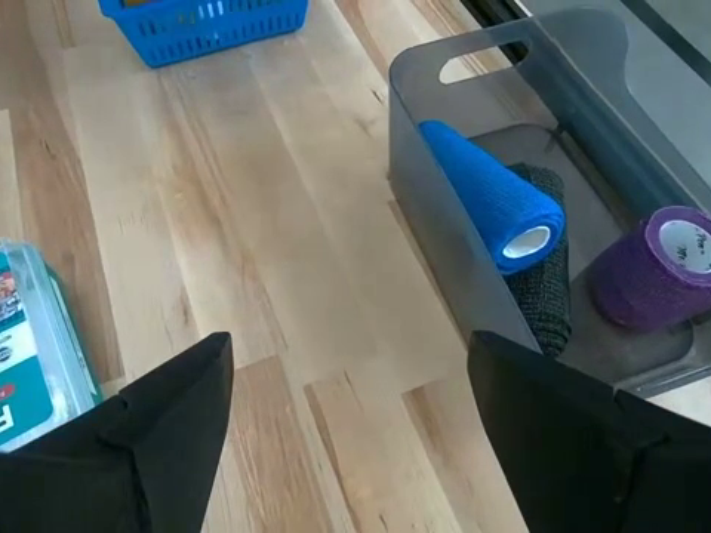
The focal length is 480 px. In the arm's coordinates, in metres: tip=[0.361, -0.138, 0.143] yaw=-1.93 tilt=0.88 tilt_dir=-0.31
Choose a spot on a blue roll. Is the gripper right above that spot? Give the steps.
Blue roll: at (491, 193)
Going straight down, the gripper lands at: (353, 457)
Offset right in the image: about 0.067 m
Offset up in the image: about 0.105 m
Image right, in the arm's axes = (cos(yaw), sin(yaw)) = (cos(-1.93), sin(-1.93)) = (-0.352, -0.936)
Image up, in the arm's axes = (-sin(yaw), cos(yaw)) = (0.936, -0.352)
Move = offset right * image right + offset up * image up = 0.067 * (-0.352, -0.936) + 0.105 * (0.936, -0.352) = (0.075, -0.100) m
New position = tip + move = (0.361, -0.138) + (0.075, -0.100) = (0.436, -0.238) m
Length of the move = sqrt(0.075^2 + (-0.100)^2) = 0.125 m
Lined up (within 0.02 m)? 0.125 >= 0.02, so no
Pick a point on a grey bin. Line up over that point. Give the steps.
Grey bin: at (602, 89)
Going straight down, the gripper lands at: (353, 457)
Offset right in the image: about 0.155 m
Offset up in the image: about 0.197 m
Image right, in the arm's axes = (cos(yaw), sin(yaw)) = (cos(-1.93), sin(-1.93)) = (-0.352, -0.936)
Image up, in the arm's axes = (-sin(yaw), cos(yaw)) = (0.936, -0.352)
Move = offset right * image right + offset up * image up = 0.155 * (-0.352, -0.936) + 0.197 * (0.936, -0.352) = (0.130, -0.214) m
New position = tip + move = (0.361, -0.138) + (0.130, -0.214) = (0.491, -0.352) m
Length of the move = sqrt(0.130^2 + (-0.214)^2) = 0.250 m
Lined up to begin with (within 0.02 m)? 0.250 >= 0.02, so no
